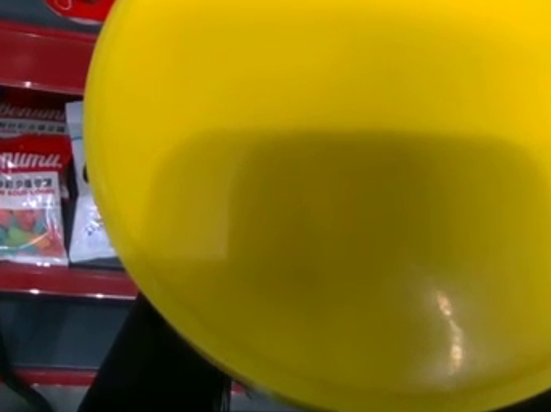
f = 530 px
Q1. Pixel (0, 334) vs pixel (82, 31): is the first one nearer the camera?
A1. Nope

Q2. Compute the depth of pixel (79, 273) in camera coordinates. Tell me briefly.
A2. 688mm, roughly.

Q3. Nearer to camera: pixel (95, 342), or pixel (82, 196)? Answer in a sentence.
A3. Pretty sure it's pixel (82, 196).

